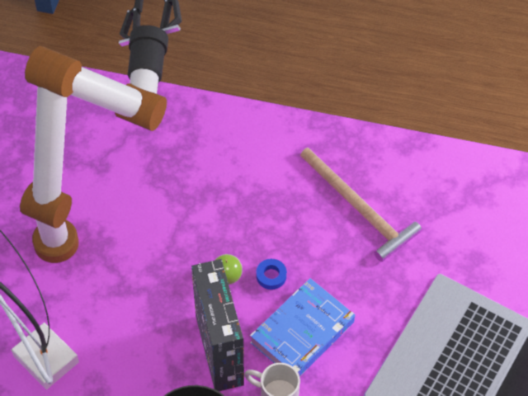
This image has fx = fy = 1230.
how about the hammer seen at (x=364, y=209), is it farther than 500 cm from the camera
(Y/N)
N.
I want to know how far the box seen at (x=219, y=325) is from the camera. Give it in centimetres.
219
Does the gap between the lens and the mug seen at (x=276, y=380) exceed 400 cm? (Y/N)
N.
